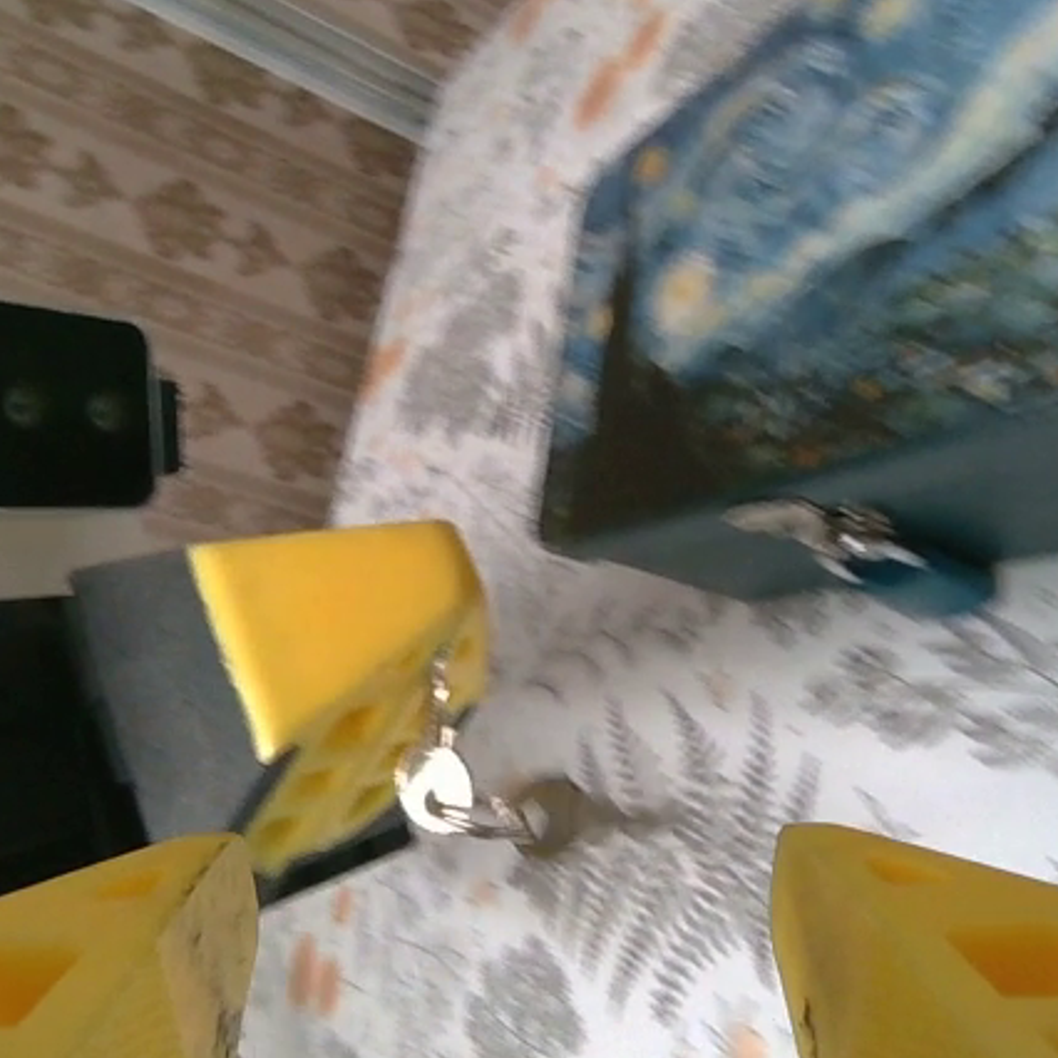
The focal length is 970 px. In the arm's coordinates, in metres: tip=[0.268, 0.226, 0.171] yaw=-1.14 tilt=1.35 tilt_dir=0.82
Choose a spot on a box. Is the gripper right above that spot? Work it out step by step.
Box: at (868, 281)
Where the gripper would land: right of the image
Error right in the image ≈ 0.016 m (measured in the arm's xy plane; from this camera angle, the point appears left of the landing spot)
Error up in the image ≈ 0.121 m
Image right, in the arm's axes = (cos(yaw), sin(yaw)) = (cos(-1.14), sin(-1.14)) = (0.418, -0.909)
Image up, in the arm's axes = (-sin(yaw), cos(yaw)) = (0.909, 0.418)
Move = error right × image right + error up × image up = 0.016 × (0.418, -0.909) + 0.121 × (0.909, 0.418) = (0.117, 0.036) m
Target = tip + move = (0.268, 0.226) + (0.117, 0.036) = (0.385, 0.262) m
Length of the move = √(0.117² + 0.036²) = 0.122 m
Lined up (within 0.02 m)? 0.122 ≥ 0.02, so no
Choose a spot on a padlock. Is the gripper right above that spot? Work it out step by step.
Padlock: at (835, 535)
Where the gripper would land: right of the image
Error right in the image ≈ -0.029 m
Error up in the image ≈ 0.099 m
Image right, in the arm's axes = (cos(yaw), sin(yaw)) = (cos(-1.14), sin(-1.14)) = (0.418, -0.909)
Image up, in the arm's axes = (-sin(yaw), cos(yaw)) = (0.909, 0.418)
Move = error right × image right + error up × image up = -0.029 × (0.418, -0.909) + 0.099 × (0.909, 0.418) = (0.078, 0.068) m
Target = tip + move = (0.268, 0.226) + (0.078, 0.068) = (0.346, 0.294) m
Length of the move = √(0.078² + 0.068²) = 0.103 m
Lined up (within 0.02 m)? 0.103 ≥ 0.02, so no
